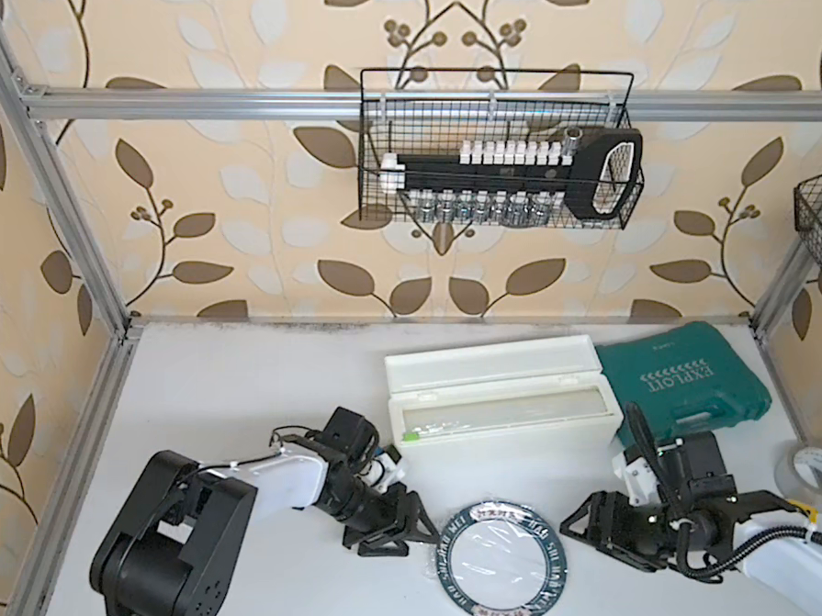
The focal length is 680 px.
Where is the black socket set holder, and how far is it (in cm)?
(596, 173), 85.5 cm
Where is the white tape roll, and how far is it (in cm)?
(817, 475), 102.5 cm
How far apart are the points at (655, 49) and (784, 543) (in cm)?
65.6
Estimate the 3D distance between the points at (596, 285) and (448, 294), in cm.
26.5
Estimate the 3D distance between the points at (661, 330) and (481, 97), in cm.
52.3
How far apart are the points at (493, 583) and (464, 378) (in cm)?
31.0
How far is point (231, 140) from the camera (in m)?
1.00
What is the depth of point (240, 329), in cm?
123.1
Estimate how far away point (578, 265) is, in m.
1.18
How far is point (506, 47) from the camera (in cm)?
89.1
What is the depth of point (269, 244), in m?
1.14
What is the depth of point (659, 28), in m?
0.87
